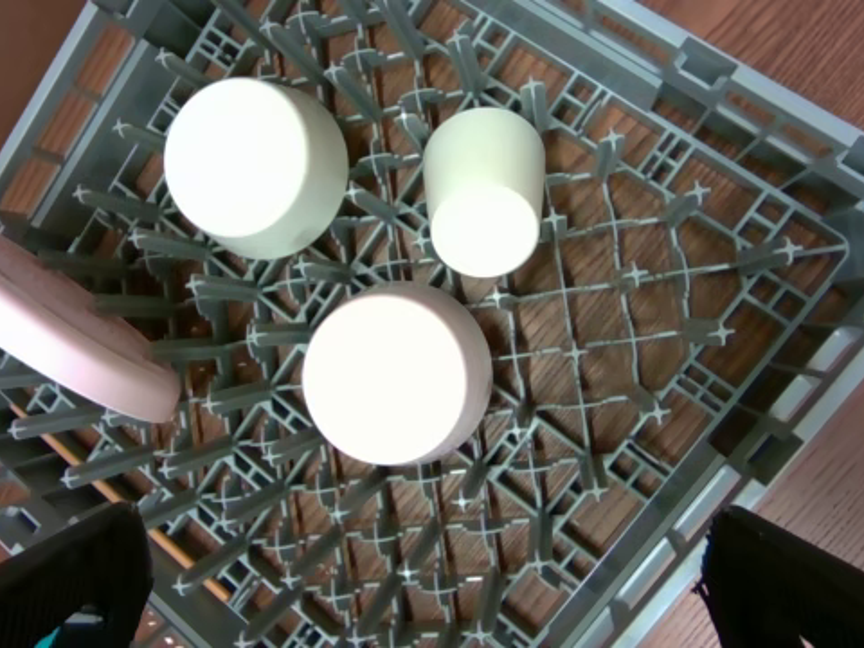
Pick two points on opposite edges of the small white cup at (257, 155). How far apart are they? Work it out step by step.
Physical span ≈ 10.4 cm
Endpoints: (234, 250), (275, 86)
Span in pixels = √((275 − 234)² + (250 − 86)²) = 169 px
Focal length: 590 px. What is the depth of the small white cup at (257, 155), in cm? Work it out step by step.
Depth = focal length × physical span ÷ span in pixels = 590 × 10.4 ÷ 169 = 36.3 cm
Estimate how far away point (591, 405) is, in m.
0.39
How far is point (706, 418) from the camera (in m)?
0.37
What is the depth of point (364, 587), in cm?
42.1
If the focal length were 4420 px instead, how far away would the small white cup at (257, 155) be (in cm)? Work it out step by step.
Depth = focal length × physical span ÷ span in pixels = 4420 × 10.4 ÷ 169 = 272.0 cm
